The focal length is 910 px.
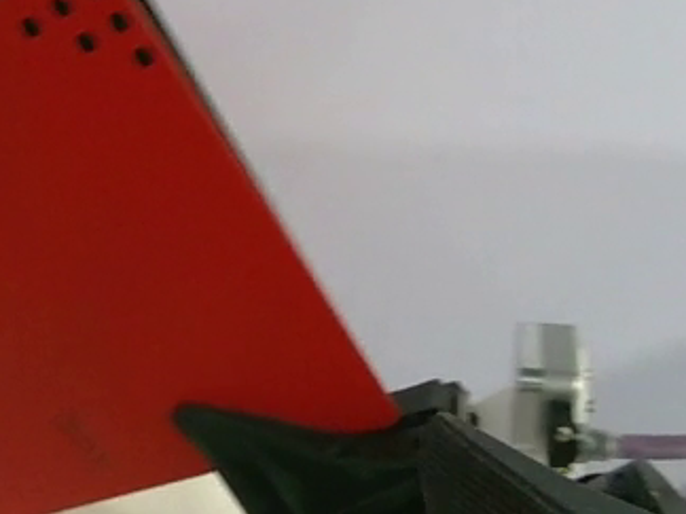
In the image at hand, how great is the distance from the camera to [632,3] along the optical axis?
29.21 inches

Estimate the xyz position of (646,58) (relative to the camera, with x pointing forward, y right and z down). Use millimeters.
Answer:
(772, 228, -153)

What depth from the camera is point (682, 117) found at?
2.659 feet

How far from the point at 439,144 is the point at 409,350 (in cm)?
21.7

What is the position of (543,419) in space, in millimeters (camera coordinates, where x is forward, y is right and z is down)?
(368, 75, 63)

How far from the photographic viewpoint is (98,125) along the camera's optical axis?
0.334m

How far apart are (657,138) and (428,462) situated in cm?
72.3

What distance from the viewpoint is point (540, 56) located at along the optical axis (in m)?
0.750

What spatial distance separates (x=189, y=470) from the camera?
1.402 feet

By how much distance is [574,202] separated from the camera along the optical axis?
0.836 meters

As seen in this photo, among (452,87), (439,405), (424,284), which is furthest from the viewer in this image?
(424,284)

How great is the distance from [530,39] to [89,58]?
1.587ft

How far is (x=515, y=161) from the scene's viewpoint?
2.620ft

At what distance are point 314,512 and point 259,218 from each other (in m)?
0.143

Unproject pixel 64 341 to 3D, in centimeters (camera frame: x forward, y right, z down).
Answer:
(39.5, -12.6, 3.8)

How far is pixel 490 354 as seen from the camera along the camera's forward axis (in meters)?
0.920

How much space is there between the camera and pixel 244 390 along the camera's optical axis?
1.314 ft

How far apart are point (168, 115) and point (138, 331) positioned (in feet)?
0.342

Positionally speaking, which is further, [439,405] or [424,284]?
[424,284]

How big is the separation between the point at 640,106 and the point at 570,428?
489 millimetres

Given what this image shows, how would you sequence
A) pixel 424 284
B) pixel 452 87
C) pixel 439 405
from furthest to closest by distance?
1. pixel 424 284
2. pixel 452 87
3. pixel 439 405
